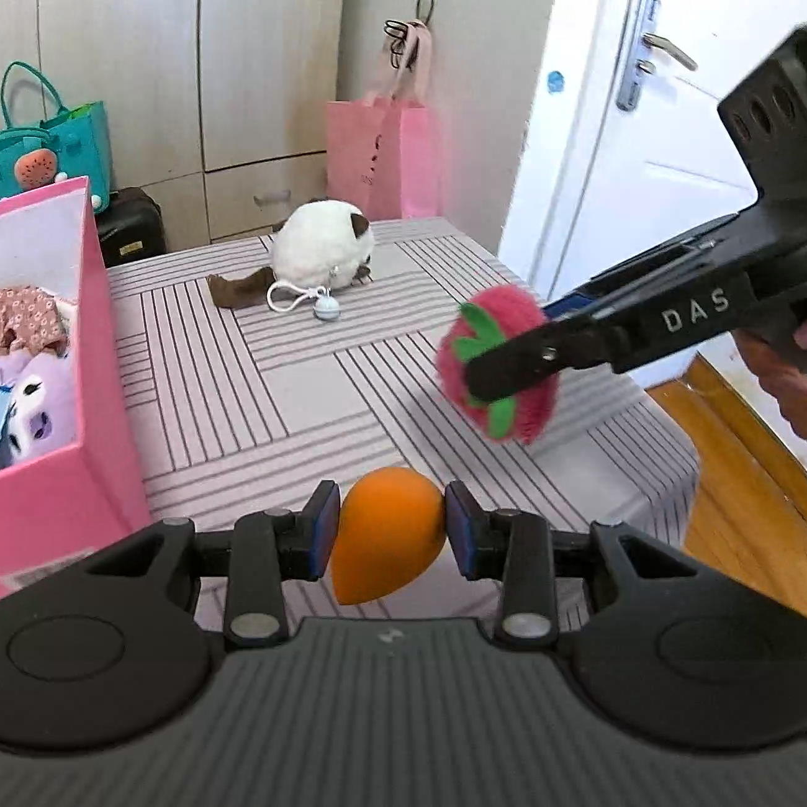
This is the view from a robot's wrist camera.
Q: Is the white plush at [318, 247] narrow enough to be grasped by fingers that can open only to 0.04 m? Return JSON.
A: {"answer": false}
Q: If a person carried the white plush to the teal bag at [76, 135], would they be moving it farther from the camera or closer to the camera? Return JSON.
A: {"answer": "farther"}
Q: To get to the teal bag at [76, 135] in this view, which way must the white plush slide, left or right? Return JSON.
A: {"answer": "left"}
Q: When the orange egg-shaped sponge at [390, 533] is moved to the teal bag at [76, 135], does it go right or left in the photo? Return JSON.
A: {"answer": "left"}
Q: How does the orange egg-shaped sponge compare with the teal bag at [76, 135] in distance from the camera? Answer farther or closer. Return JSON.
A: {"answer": "closer"}
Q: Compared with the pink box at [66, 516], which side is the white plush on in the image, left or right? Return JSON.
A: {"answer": "right"}
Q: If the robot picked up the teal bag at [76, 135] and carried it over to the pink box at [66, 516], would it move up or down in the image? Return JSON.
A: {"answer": "down"}
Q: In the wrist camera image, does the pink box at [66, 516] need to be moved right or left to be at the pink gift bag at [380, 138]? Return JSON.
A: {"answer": "right"}
